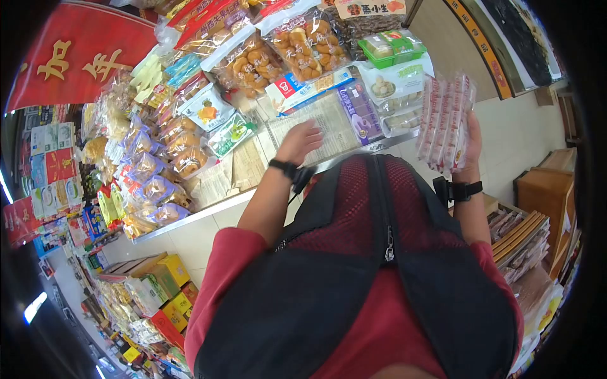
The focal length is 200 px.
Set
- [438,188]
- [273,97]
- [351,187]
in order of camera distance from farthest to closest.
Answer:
1. [273,97]
2. [438,188]
3. [351,187]

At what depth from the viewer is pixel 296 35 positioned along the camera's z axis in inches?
13.72

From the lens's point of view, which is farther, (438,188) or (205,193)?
(205,193)

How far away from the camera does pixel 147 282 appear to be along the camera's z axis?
1271mm

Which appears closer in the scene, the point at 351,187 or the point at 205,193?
the point at 351,187

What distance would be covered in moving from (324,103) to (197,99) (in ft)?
1.251

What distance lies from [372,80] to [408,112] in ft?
0.413

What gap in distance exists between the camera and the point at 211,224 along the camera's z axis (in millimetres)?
1569

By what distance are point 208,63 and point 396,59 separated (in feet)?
1.581

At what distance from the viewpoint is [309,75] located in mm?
427

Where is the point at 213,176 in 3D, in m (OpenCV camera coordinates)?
(-0.289, -0.037, 0.671)

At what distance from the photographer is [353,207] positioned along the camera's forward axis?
0.242 meters

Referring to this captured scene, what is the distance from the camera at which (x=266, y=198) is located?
40.2 centimetres

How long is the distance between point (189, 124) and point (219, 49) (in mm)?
276

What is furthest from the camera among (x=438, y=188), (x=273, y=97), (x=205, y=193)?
(x=205, y=193)

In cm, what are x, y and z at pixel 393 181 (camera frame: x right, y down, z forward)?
(14.6, -0.7, 25.2)

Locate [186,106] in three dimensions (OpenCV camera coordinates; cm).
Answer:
(-33.4, -25.1, 50.9)

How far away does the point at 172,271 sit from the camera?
1.546 metres

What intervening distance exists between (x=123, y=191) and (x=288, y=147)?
861 millimetres

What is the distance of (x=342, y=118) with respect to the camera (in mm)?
525

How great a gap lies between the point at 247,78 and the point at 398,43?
1.331 ft

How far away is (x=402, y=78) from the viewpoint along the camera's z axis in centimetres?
35.8

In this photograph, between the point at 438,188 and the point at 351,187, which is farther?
the point at 438,188
